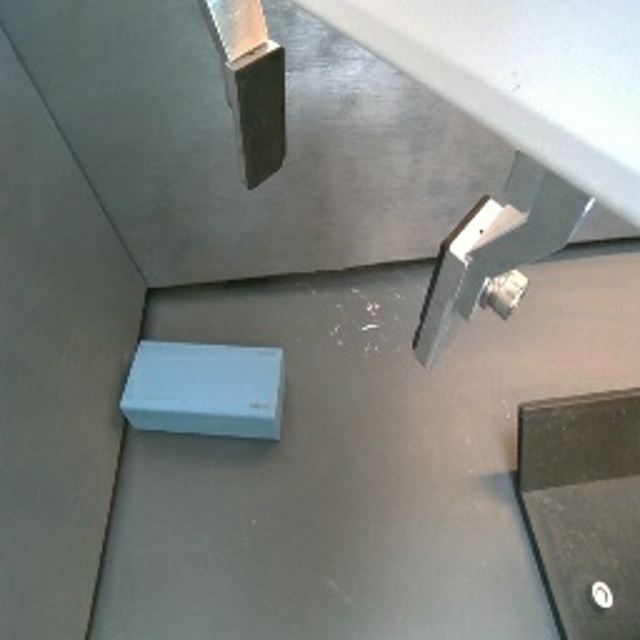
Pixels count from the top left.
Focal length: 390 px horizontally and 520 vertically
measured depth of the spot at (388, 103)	12.2 inches
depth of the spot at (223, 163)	12.2 inches
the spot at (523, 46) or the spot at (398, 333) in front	The spot at (523, 46)
